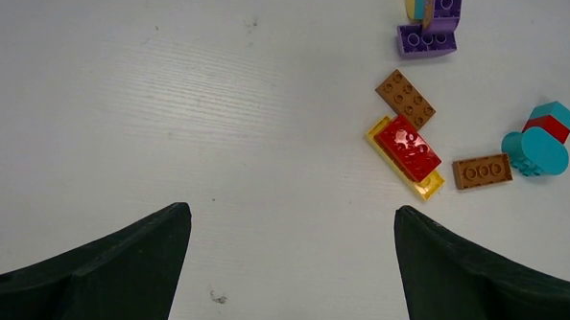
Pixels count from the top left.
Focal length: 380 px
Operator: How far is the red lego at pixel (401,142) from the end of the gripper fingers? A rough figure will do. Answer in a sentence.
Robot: The gap between the jaw tips and the red lego at pixel (401,142) is about 0.25 m.
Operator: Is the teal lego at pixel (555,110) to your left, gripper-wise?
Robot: No
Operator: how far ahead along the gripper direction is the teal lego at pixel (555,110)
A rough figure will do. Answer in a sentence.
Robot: Only counting the approach direction, the teal lego at pixel (555,110) is forward of the fingertip plane by 0.23 m.
